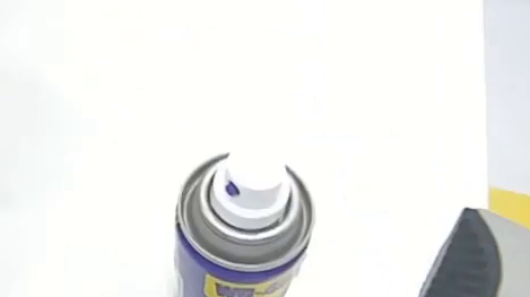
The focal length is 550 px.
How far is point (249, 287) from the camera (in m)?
0.178
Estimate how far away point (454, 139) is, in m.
0.305
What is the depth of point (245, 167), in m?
0.157
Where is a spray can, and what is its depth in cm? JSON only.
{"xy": [242, 265], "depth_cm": 16.8}
